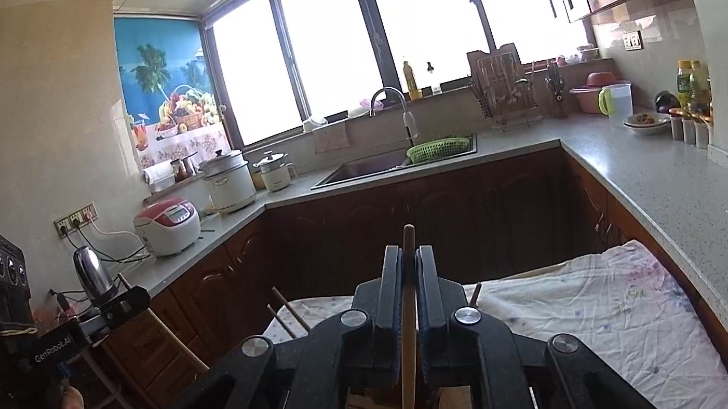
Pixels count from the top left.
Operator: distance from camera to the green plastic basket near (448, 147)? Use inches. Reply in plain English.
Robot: 54 inches, roughly.
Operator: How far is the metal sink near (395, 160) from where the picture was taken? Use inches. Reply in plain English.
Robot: Roughly 65 inches.
